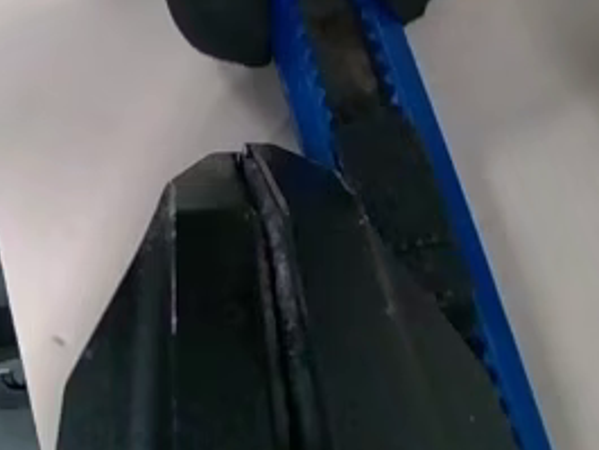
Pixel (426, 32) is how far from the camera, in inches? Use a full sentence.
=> Looking through the camera, pixel (426, 32) is about 4.7in away.
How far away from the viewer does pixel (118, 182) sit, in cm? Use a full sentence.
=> The z-distance from the camera to pixel (118, 182) is 11.9cm.
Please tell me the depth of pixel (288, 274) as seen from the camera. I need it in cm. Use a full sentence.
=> The depth of pixel (288, 274) is 7.0cm.
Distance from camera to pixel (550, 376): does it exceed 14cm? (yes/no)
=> no
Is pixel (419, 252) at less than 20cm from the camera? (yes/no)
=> yes
